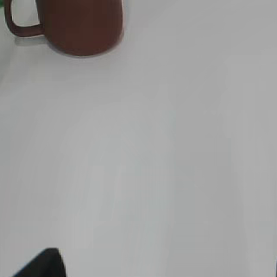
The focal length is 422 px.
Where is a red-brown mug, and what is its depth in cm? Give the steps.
Pixel: (73, 23)
Opposite edges: (8, 27), (122, 27)
Size in the image = 122 - 8 = 114 px
Real size ~ 11.1 cm
Distance from the camera = focal length * real size / size in the image = 422 * 11.1 / 114 = 41.1 cm
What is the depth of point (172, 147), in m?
0.368
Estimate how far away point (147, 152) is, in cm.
36.4
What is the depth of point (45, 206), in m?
0.331
